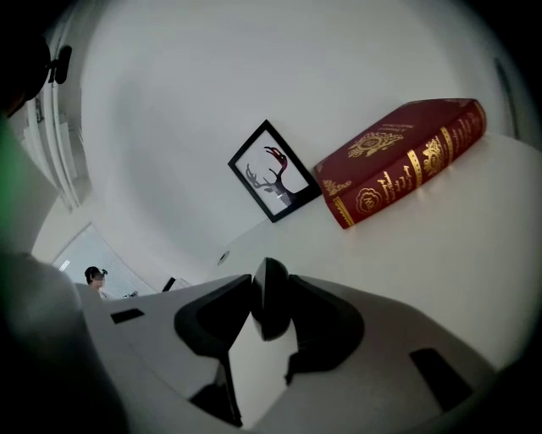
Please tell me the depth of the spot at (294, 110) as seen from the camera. 22.0 centimetres
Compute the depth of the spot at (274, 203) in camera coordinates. 31.7 centimetres
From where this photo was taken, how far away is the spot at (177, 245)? 71.9 centimetres
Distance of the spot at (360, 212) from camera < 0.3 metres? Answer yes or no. yes
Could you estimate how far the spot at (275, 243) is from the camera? 26.2 centimetres
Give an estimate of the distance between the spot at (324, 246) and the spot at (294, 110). 26.7 centimetres
